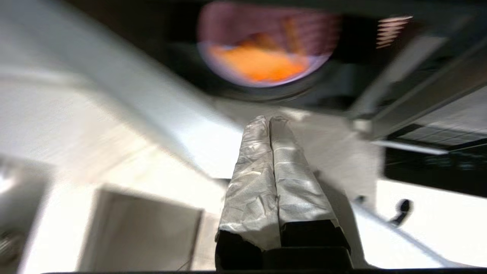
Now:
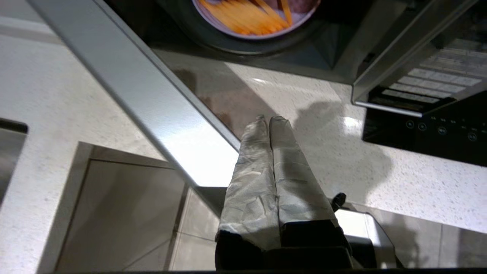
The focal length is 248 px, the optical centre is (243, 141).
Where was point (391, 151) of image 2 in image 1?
[413, 189]
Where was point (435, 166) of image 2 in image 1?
[461, 204]
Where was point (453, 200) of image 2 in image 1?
out of view
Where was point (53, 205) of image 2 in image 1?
[77, 249]
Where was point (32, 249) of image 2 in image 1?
out of view
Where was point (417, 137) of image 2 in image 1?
[439, 173]
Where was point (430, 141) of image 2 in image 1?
[454, 177]
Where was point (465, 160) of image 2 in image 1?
out of view
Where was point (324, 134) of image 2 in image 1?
[342, 172]
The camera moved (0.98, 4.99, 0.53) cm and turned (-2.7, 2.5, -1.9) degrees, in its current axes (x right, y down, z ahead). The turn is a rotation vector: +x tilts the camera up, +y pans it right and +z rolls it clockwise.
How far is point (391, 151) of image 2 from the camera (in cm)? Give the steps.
Same point in image 1: (413, 189)
Lens distortion: small
With the camera's turn undone = (413, 189) rotated by (2.7, -2.5, 1.9) degrees = (395, 181)
Shift in y = 181 - 151 = 30 px
Pixels from centre = 181 - 141 = 40 px
Depth = (focal length * move down - pixels from centre * move ahead) / shift = (248 * 4.99 - 40 * 0.53) / 30 = (1237.52 - 21.2) / 30 = 1216.32 / 30 = 40.5 cm
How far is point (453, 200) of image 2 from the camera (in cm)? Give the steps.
Same point in image 1: out of view, so can't triangulate
Depth ≈ 38.2 cm
